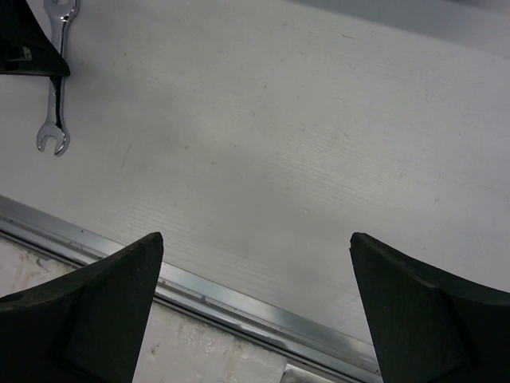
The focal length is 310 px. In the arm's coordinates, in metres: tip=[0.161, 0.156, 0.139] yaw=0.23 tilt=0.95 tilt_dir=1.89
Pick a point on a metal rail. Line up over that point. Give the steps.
Metal rail: at (239, 299)
Going straight down, the gripper lands at: (275, 234)
Error right in the picture ≈ -0.034 m
Error up in the picture ≈ -0.062 m
Picture right, in the arm's axes = (cos(yaw), sin(yaw)) = (cos(0.23), sin(0.23)) = (0.974, 0.228)
Picture up, in the arm's axes = (-sin(yaw), cos(yaw)) = (-0.228, 0.974)
Move = error right × picture right + error up × picture up = -0.034 × (0.974, 0.228) + (-0.062) × (-0.228, 0.974) = (-0.019, -0.068) m
Target = tip + move = (0.161, 0.156) + (-0.019, -0.068) = (0.142, 0.088) m
Distance to move = √((-0.019)² + (-0.068)²) = 0.071 m
Lined up before the move (within 0.02 m)? 0.071 ≥ 0.02, so no
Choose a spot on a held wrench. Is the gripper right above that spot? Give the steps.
Held wrench: at (55, 108)
Going straight down, the gripper lands at: (275, 234)
Error right in the picture ≈ -0.231 m
Error up in the picture ≈ 0.133 m
Picture right, in the arm's axes = (cos(yaw), sin(yaw)) = (cos(0.23), sin(0.23)) = (0.974, 0.228)
Picture up, in the arm's axes = (-sin(yaw), cos(yaw)) = (-0.228, 0.974)
Move = error right × picture right + error up × picture up = -0.231 × (0.974, 0.228) + 0.133 × (-0.228, 0.974) = (-0.255, 0.077) m
Target = tip + move = (0.161, 0.156) + (-0.255, 0.077) = (-0.094, 0.233) m
Distance to move = √((-0.255)² + 0.077²) = 0.266 m
Lined up (within 0.02 m)? 0.266 ≥ 0.02, so no
